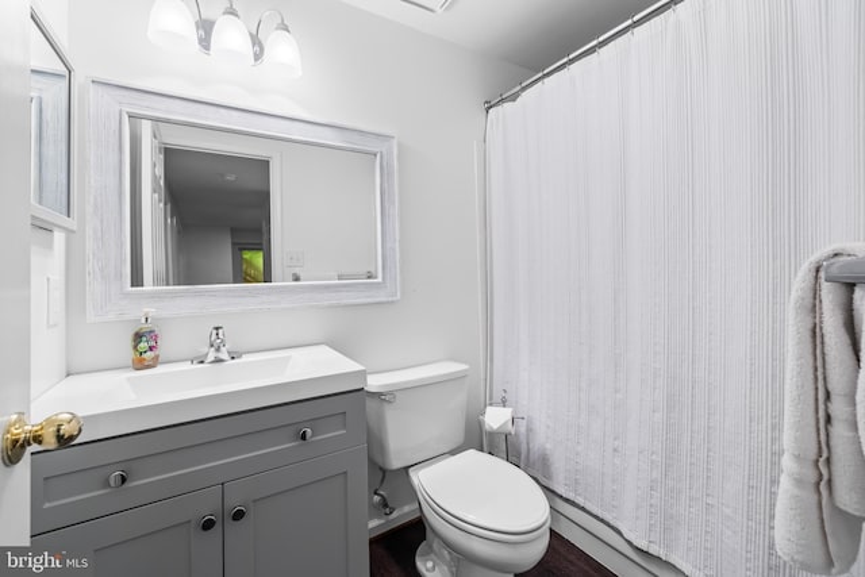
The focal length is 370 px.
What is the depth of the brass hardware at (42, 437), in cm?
50.1
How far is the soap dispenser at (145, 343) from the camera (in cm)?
118.1
